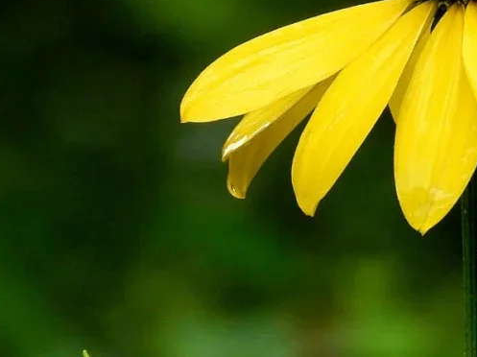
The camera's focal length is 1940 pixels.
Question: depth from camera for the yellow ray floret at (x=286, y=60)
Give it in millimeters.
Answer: The distance from the camera to the yellow ray floret at (x=286, y=60) is 265 millimeters.

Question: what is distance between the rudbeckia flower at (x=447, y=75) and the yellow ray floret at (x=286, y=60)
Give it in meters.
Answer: Straight-line distance, the rudbeckia flower at (x=447, y=75) to the yellow ray floret at (x=286, y=60): 0.022 meters.

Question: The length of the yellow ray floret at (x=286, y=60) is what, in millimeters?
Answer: The longest side of the yellow ray floret at (x=286, y=60) is approximately 35 millimeters.

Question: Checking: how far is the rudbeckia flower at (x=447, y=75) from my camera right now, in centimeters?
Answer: The rudbeckia flower at (x=447, y=75) appears at a camera distance of 26.3 centimeters.

